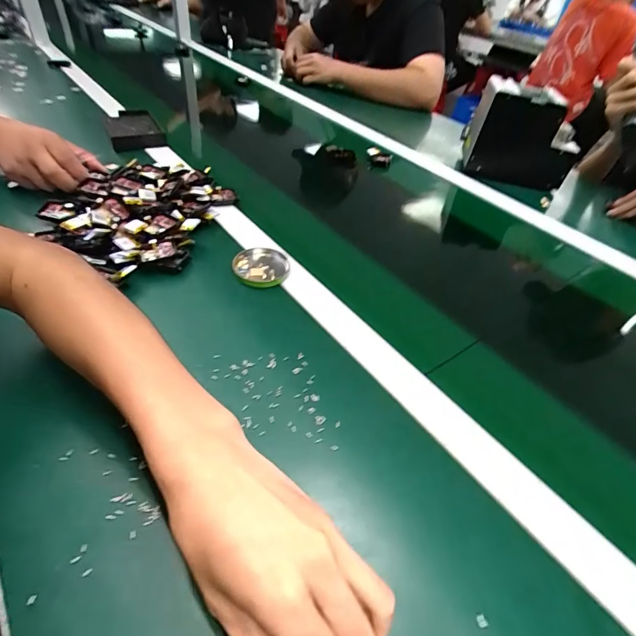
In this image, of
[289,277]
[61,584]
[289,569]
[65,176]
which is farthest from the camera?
[65,176]

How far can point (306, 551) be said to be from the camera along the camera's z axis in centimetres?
17.6

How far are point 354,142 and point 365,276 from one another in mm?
517

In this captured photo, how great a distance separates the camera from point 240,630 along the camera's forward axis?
0.619ft

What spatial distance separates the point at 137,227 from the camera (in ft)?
1.46

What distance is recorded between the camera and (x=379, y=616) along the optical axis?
0.19 metres

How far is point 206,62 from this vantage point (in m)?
1.05

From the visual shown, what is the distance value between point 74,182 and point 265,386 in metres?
0.40

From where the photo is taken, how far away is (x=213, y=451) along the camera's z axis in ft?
0.71

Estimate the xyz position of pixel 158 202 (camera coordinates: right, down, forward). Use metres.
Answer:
(-0.200, -0.145, 0.481)

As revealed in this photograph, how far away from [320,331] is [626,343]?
0.85 metres

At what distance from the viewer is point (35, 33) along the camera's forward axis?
1.04 meters

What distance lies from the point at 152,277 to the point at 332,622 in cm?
37.1

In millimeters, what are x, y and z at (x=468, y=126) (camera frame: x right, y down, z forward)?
(312, -396, 792)

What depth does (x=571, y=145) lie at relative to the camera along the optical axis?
721 millimetres

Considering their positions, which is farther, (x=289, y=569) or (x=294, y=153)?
(x=294, y=153)

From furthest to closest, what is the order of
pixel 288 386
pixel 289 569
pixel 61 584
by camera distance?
pixel 288 386 → pixel 61 584 → pixel 289 569

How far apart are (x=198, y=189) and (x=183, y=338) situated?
9.14 inches

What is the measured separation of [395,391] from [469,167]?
0.57 metres

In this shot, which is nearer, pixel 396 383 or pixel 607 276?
pixel 396 383

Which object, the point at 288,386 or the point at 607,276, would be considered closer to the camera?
the point at 288,386

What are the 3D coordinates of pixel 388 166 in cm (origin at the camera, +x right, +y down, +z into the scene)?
(14.0, -30.1, 76.2)

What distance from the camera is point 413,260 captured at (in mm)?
849
